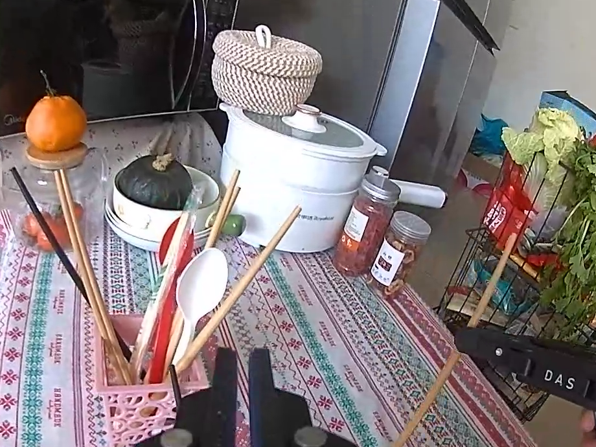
Along its longest axis, the green squash @ (153,180) measures 0.10 m.
Depth-wise, of the green squash @ (153,180) and the white spoon, the nearer is the white spoon.
In the real scene, the black chopstick @ (41,221) and the microwave @ (120,40) are separated by 0.42 m, point to point.
Depth comparison of the black chopstick @ (41,221) and the microwave: the farther is the microwave.
